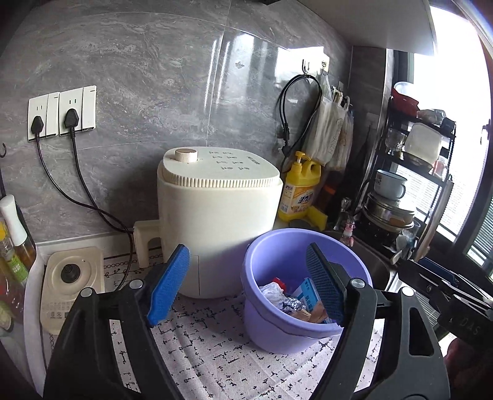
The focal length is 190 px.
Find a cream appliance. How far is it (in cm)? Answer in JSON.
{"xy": [219, 222], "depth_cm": 25.4}
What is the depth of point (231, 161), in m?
0.32
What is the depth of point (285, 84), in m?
0.48
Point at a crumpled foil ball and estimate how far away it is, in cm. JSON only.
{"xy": [291, 306], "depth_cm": 23.6}
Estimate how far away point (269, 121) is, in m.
0.51
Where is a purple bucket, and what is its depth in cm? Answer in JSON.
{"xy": [271, 320], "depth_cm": 17.3}
